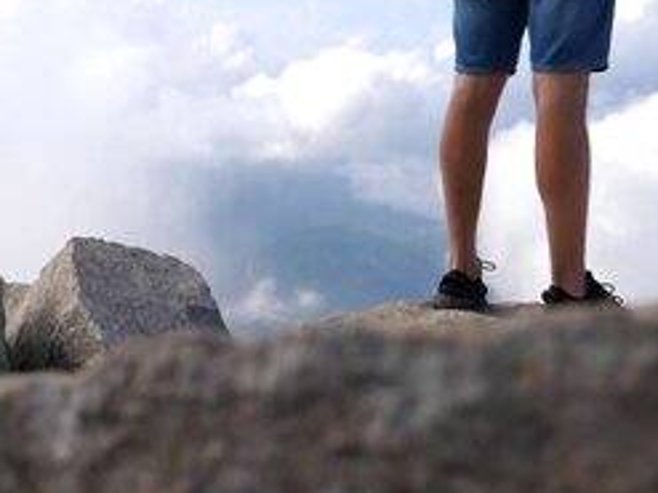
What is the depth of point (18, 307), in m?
6.312
